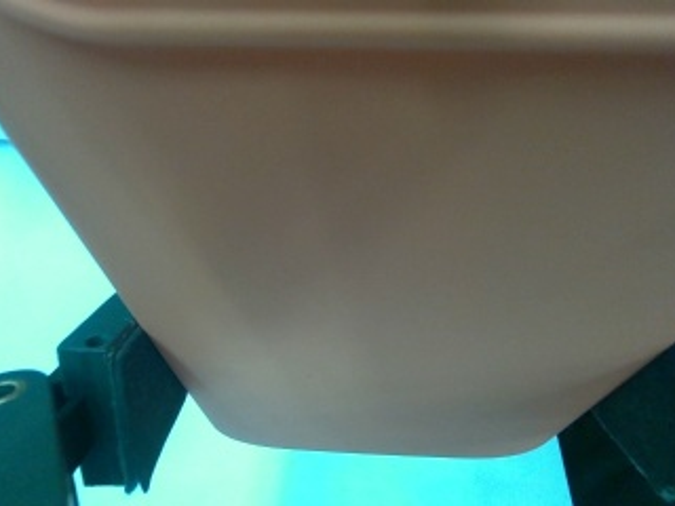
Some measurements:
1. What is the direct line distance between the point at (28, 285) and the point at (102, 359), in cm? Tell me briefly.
Estimated: 17 cm.
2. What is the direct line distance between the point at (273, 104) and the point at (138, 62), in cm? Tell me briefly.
Estimated: 1 cm.
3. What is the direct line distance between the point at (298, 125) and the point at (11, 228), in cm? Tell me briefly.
Estimated: 24 cm.
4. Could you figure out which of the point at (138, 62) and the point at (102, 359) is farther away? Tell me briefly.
The point at (102, 359) is deeper.
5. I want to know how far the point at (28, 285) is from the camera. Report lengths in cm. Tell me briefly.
Roughly 20 cm from the viewpoint.
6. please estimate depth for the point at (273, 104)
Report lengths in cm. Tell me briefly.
Somewhere near 4 cm.
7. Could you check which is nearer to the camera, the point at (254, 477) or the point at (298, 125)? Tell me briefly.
That would be the point at (298, 125).
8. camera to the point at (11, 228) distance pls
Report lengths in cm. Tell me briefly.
About 22 cm.
